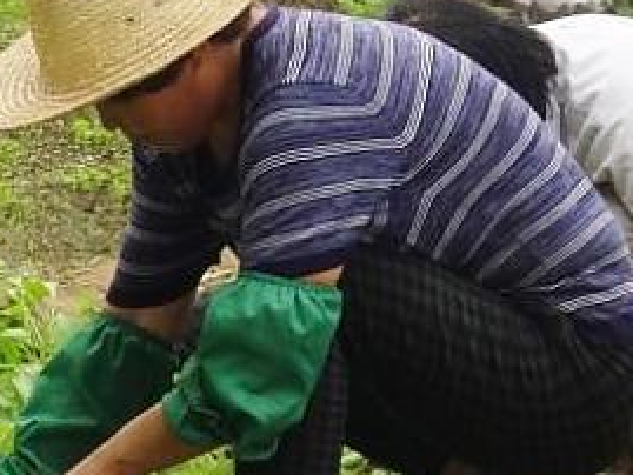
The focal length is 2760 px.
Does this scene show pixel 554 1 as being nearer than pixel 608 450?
No

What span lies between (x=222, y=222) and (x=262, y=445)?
373mm

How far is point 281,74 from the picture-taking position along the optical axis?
318cm

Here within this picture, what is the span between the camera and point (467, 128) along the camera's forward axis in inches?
132

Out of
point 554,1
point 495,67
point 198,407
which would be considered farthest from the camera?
point 554,1

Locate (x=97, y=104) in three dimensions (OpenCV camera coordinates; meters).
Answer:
(-0.25, -0.15, 3.19)

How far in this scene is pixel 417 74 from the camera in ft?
10.8

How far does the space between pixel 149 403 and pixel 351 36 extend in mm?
617

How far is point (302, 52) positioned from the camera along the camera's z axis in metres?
3.21

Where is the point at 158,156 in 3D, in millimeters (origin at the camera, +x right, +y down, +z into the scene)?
(-195, -100, 3420)

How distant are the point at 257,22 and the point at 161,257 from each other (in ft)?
1.39

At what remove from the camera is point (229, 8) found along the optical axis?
10.4ft

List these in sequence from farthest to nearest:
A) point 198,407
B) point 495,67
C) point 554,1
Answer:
point 554,1 → point 495,67 → point 198,407

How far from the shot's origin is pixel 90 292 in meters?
5.00

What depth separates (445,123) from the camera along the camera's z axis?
331cm

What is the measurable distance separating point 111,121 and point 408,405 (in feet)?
1.86

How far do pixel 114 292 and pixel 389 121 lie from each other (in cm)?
55

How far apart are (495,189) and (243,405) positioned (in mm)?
496

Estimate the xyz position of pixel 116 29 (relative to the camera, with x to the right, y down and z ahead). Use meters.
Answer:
(-0.23, -0.24, 3.16)

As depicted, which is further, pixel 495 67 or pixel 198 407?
pixel 495 67

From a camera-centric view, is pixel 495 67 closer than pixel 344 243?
No

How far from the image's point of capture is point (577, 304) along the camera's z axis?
136 inches

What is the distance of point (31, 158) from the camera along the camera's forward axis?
20.3 feet
